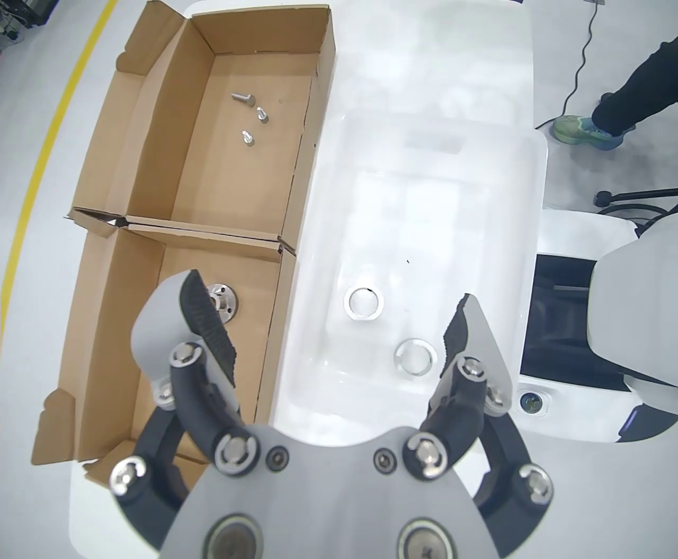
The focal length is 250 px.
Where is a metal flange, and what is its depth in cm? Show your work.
Position in the image: (223, 298)
Endpoints: (217, 283), (233, 316)
Size in pixels = √((233 − 217)² + (316 − 283)²) = 37 px
Actual size ≈ 5.2 cm
Depth = focal length × actual size ÷ size in pixels = 250 × 5.2 ÷ 37 = 35.1 cm
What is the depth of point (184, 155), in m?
0.380
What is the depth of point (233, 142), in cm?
37.6
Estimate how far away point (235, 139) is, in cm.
37.6
